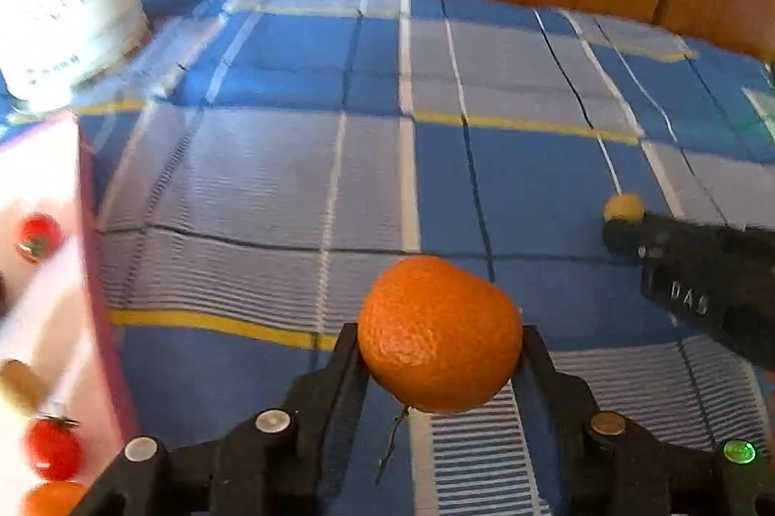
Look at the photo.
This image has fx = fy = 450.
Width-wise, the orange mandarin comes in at 41 millimetres.
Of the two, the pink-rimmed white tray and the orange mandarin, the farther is the pink-rimmed white tray.
